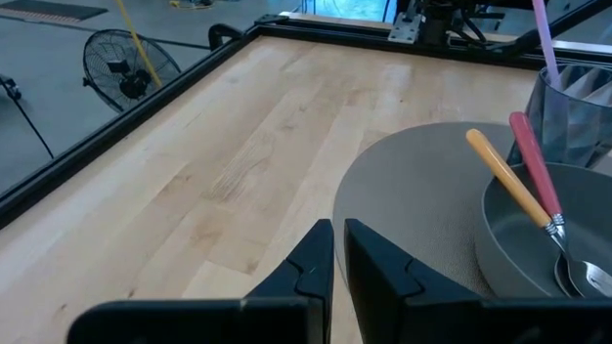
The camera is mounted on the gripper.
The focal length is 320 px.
* **camera depth of the surface at column 89, row 264 (metres):** 0.282
* **measured distance the surface at column 356, row 250 to the surface at column 89, row 264 (metres):** 0.293
* **distance camera to the surface at column 425, row 178 (metres):** 0.358
